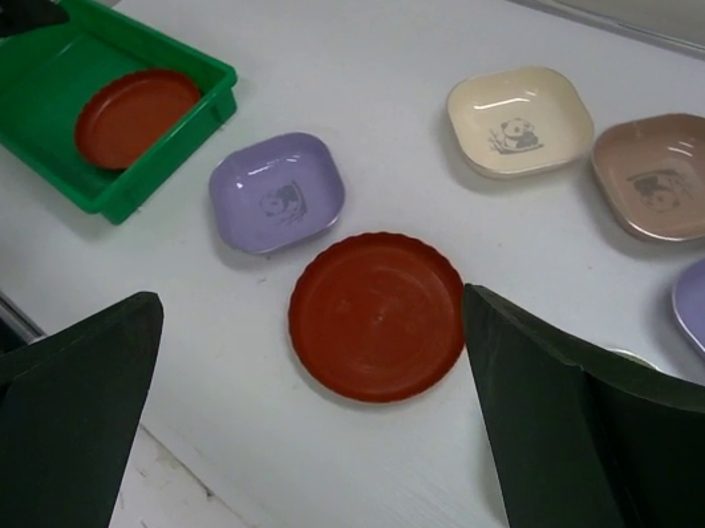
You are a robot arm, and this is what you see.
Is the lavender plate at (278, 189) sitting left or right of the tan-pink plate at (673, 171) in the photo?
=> left
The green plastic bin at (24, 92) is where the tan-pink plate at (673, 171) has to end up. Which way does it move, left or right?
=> left
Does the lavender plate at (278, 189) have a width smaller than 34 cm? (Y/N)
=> Y
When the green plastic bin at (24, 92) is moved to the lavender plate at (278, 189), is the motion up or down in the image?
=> down
